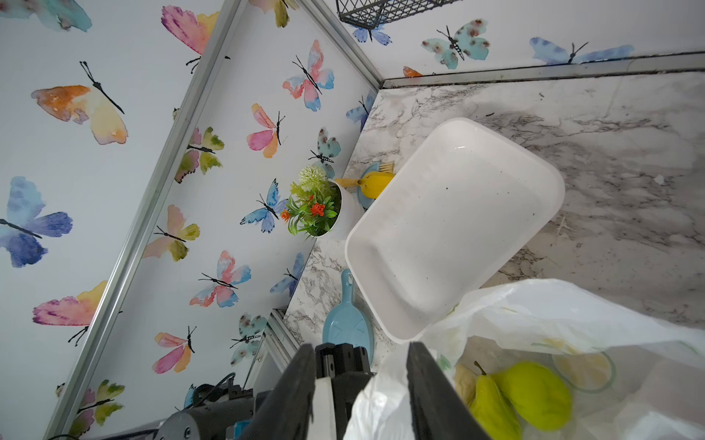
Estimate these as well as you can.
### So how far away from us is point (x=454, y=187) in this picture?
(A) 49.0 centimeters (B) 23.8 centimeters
A

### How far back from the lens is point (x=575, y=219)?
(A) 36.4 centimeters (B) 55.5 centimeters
A

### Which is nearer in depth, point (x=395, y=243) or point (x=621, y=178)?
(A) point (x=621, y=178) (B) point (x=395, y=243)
A

